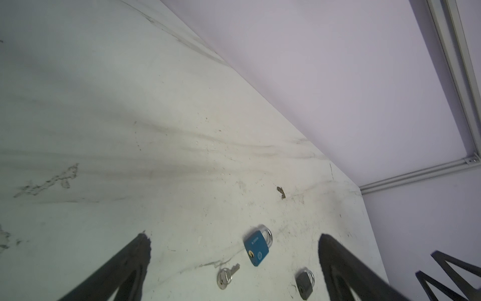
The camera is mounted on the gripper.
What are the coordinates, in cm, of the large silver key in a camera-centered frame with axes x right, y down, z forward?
(-1.6, 16.8, 23.5)
